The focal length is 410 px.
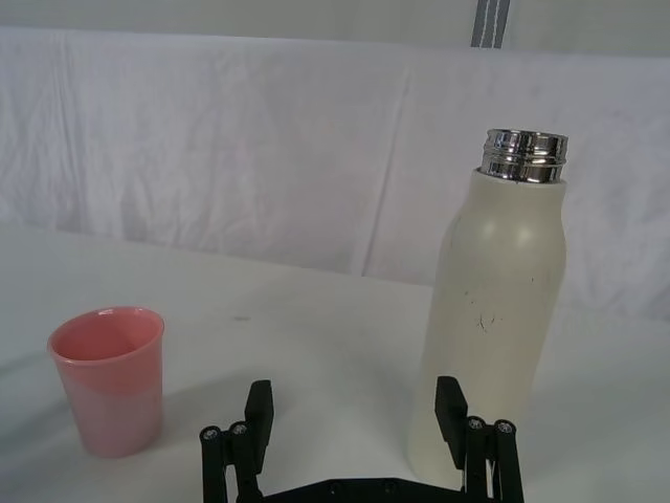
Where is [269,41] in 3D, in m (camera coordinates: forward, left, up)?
(0.572, 0.096, 0.303)

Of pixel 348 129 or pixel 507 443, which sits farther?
pixel 348 129

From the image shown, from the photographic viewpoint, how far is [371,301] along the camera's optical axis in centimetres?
52.0

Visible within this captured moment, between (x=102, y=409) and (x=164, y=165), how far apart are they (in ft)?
1.603

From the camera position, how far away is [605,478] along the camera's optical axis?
285 millimetres

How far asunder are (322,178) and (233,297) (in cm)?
22.1

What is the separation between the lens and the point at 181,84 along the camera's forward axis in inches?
24.06

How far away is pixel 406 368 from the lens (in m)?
0.393

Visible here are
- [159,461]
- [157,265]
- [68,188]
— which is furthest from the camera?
[68,188]

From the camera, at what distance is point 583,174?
1.758 feet

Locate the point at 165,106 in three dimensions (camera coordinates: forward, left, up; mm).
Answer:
(627, 264, 232)

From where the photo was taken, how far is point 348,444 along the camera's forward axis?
30.2 centimetres

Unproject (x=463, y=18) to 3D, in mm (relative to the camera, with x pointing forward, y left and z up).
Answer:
(704, -215, 413)

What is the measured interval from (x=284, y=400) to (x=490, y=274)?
0.692 ft

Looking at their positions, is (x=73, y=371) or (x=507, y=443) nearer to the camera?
(x=507, y=443)

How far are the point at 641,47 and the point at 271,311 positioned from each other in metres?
0.717

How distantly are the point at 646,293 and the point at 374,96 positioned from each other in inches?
18.28

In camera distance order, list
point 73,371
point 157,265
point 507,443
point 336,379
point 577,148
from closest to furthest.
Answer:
point 507,443 → point 73,371 → point 336,379 → point 577,148 → point 157,265

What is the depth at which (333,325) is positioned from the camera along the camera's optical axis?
0.458 m

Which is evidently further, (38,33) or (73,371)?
(38,33)

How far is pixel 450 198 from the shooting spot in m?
0.582

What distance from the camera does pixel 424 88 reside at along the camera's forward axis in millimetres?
541

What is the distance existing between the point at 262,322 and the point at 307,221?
227mm
